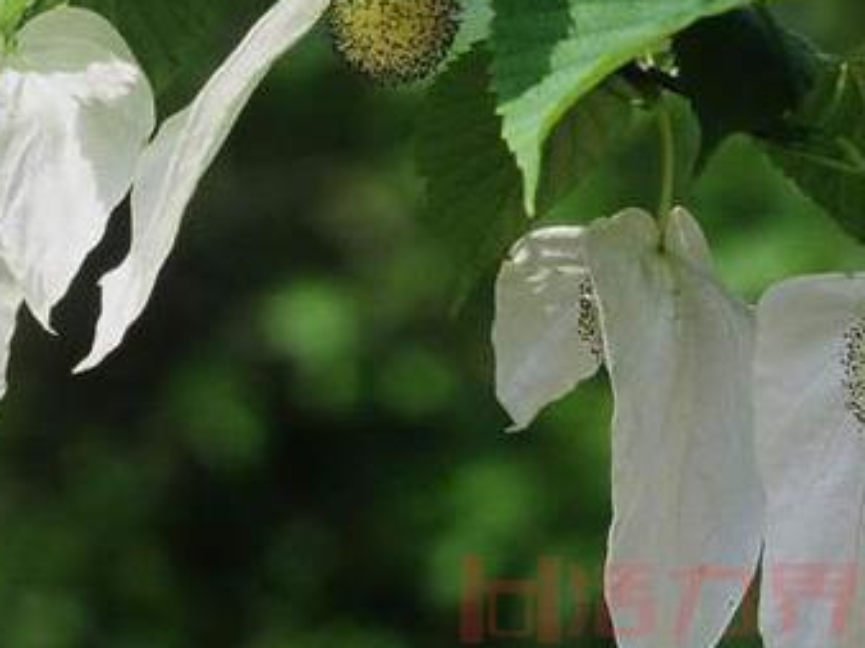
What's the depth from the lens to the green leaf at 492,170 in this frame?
27.5 inches

